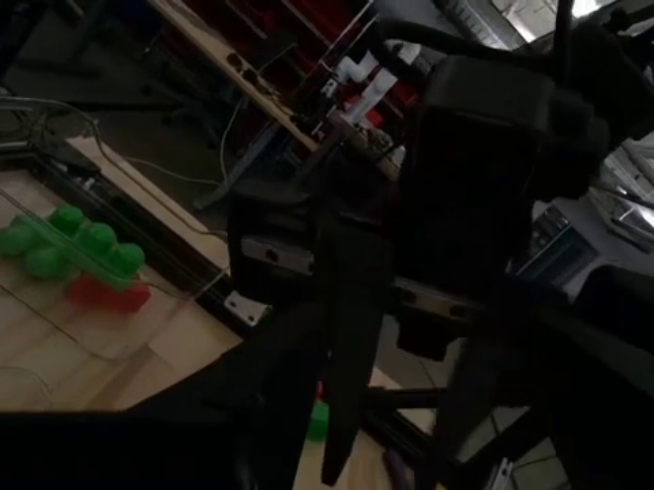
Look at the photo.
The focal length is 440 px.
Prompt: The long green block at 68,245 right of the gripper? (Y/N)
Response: N.

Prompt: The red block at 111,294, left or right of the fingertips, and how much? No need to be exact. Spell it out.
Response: Eleven inches to the left.

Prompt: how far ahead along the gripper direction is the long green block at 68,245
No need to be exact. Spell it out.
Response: Twelve inches.

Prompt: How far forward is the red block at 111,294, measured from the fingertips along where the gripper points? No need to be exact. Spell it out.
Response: Twelve inches.

